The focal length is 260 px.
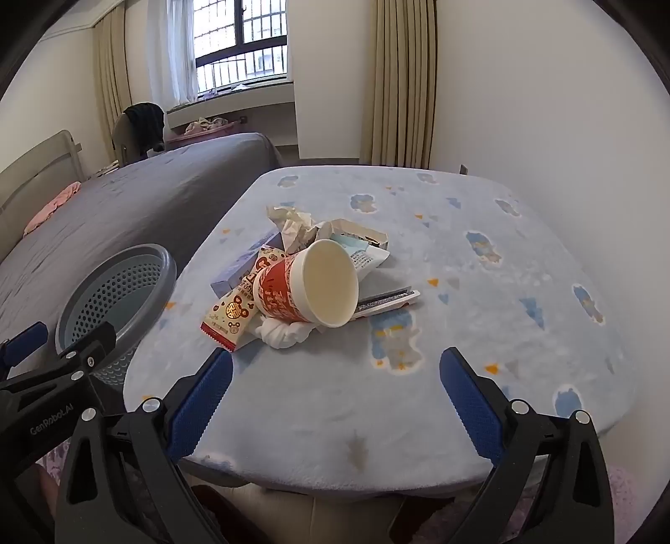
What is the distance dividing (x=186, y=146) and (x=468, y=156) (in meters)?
1.476

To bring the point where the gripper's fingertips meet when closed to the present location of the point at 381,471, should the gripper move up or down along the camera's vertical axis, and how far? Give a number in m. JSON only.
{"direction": "down", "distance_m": 0.107}

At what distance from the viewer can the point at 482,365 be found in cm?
22.0

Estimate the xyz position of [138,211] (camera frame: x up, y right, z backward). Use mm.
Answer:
(191, -510, -498)

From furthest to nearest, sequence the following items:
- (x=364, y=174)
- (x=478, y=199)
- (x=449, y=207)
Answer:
1. (x=364, y=174)
2. (x=478, y=199)
3. (x=449, y=207)

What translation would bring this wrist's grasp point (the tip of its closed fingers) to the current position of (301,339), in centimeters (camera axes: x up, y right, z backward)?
(-1.2, -3.3, -9.9)

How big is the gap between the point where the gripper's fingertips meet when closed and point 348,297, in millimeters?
100

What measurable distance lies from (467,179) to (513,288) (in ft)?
1.437

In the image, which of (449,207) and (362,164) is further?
(362,164)

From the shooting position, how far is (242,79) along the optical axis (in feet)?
6.718

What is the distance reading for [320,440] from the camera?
0.590 ft

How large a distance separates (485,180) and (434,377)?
649 millimetres

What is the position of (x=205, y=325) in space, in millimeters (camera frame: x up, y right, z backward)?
(-39, -129, -228)

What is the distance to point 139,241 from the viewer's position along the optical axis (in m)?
0.472

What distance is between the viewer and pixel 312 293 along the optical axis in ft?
0.636

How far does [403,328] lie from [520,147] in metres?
0.843

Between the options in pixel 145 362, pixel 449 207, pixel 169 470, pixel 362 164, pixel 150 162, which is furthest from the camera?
pixel 362 164

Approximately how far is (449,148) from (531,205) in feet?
2.968

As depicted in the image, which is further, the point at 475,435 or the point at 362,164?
the point at 362,164

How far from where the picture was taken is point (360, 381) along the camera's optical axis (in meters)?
0.220

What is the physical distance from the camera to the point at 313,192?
0.514m

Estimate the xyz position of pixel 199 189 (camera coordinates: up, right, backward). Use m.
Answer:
(0.298, -0.422, -0.674)

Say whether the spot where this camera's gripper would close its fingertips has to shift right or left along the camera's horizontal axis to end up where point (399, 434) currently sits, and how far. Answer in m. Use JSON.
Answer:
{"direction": "right", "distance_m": 0.050}

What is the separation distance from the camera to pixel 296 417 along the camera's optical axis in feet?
0.639

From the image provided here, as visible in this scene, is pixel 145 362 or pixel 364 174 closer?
pixel 145 362

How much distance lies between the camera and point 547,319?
0.831 ft

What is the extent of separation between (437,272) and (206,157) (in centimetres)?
87.7
